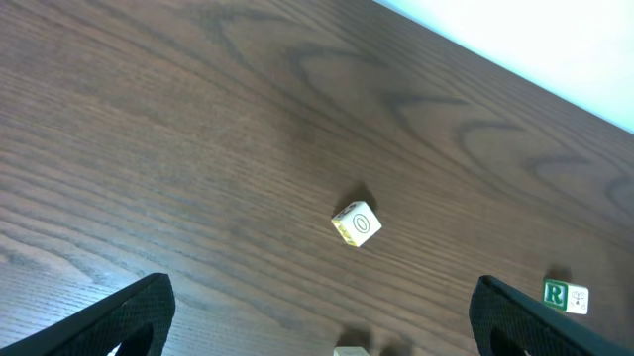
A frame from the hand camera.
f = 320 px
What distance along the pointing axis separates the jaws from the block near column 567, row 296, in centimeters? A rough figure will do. 19 centimeters
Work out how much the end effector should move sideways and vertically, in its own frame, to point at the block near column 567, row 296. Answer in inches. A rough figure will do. Right 11 inches and down 8 inches
